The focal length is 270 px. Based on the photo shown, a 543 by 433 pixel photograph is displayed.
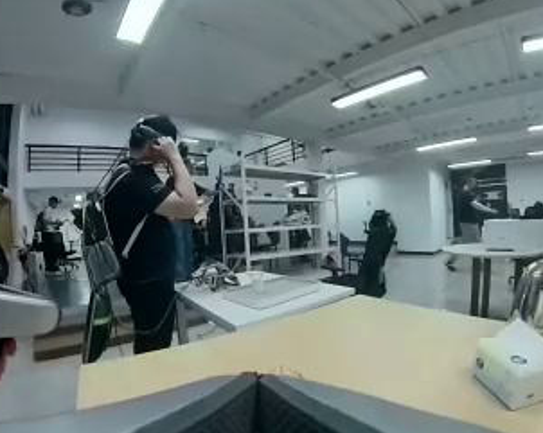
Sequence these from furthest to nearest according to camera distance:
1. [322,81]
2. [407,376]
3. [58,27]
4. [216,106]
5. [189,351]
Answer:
[216,106]
[322,81]
[58,27]
[189,351]
[407,376]

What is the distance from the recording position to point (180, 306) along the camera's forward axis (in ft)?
4.61

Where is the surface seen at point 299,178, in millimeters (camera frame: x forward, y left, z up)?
(4442, -456, 622)

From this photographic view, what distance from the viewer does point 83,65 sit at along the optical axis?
7.726 feet

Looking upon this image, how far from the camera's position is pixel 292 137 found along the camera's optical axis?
4663 millimetres

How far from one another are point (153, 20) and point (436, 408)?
7.723 feet

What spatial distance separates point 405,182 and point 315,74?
2.98 meters

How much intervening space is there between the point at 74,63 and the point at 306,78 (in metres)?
2.64

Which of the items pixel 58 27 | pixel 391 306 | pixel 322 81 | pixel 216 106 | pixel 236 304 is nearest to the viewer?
pixel 391 306

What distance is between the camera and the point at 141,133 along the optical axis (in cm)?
117.9

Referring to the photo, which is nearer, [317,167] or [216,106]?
[216,106]

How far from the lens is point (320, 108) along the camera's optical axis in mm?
4174

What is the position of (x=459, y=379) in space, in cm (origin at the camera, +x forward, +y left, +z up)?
(40.2, -35.9, -29.9)

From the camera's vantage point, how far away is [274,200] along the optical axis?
3759 millimetres

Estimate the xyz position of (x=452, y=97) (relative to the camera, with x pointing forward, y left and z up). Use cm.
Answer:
(352.1, -267.1, 180.2)

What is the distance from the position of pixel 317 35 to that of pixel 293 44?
0.854 feet

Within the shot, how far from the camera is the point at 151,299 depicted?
123.7 cm

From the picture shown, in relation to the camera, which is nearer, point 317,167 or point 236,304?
point 236,304

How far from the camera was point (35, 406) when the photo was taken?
118.3 centimetres

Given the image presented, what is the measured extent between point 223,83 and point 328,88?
54.00 inches

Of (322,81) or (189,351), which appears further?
(322,81)

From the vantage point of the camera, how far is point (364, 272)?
2285mm

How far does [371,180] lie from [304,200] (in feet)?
7.30
